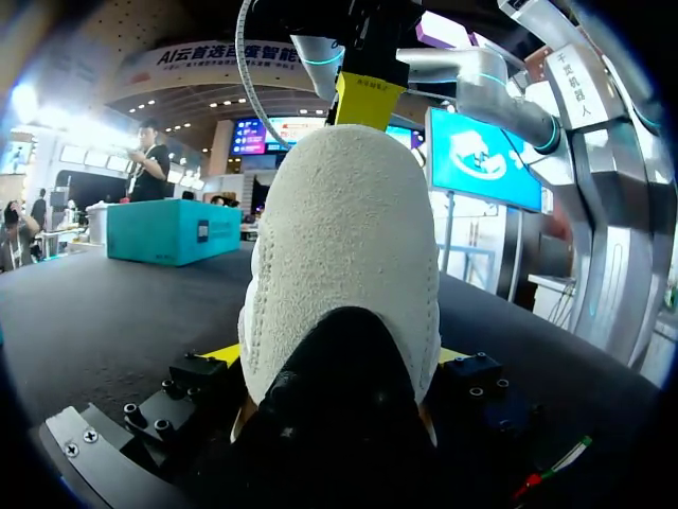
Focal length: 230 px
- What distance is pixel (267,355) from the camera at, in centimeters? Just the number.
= 5.7
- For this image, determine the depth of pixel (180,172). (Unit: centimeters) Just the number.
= 543.0
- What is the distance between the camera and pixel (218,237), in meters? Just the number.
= 0.563
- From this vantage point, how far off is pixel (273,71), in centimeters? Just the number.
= 524.2
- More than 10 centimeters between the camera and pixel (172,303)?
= Yes.
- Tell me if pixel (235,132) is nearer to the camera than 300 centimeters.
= No.
